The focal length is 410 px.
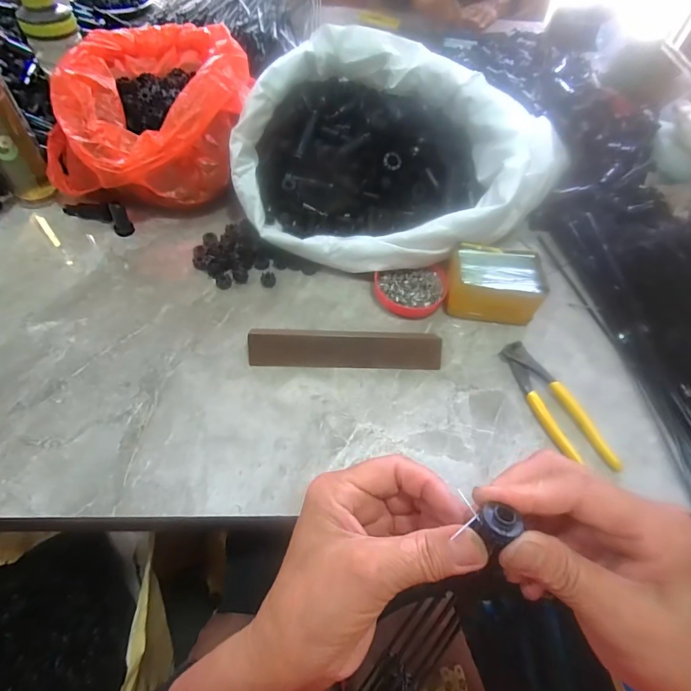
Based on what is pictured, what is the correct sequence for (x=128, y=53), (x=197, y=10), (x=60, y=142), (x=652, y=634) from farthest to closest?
1. (x=197, y=10)
2. (x=128, y=53)
3. (x=60, y=142)
4. (x=652, y=634)

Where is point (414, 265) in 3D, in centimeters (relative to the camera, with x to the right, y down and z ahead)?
(8.9, -10.3, 53.2)

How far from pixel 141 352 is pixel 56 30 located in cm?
49.7

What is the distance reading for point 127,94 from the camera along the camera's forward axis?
0.585 m

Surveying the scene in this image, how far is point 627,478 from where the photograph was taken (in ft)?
1.408

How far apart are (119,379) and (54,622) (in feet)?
1.300

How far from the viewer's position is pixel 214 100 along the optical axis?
0.513m

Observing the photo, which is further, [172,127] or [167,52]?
[167,52]

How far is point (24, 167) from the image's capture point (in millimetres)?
553

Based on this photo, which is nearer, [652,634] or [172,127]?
[652,634]

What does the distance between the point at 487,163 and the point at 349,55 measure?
22.5 cm

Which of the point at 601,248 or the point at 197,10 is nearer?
the point at 601,248

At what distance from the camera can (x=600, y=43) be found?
3.114 ft

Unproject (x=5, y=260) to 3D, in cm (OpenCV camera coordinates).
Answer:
(-43.3, -10.8, 52.5)

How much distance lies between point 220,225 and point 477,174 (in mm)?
350

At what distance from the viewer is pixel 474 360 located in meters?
0.490

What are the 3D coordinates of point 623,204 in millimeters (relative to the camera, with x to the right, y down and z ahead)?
(414, -210, 613)

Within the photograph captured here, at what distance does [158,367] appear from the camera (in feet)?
1.498

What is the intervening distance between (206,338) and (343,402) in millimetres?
177

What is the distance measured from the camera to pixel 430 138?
21.38 inches

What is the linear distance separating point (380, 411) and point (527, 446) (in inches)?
6.25

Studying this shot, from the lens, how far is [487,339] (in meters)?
0.512

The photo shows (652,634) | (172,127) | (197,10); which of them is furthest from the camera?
(197,10)
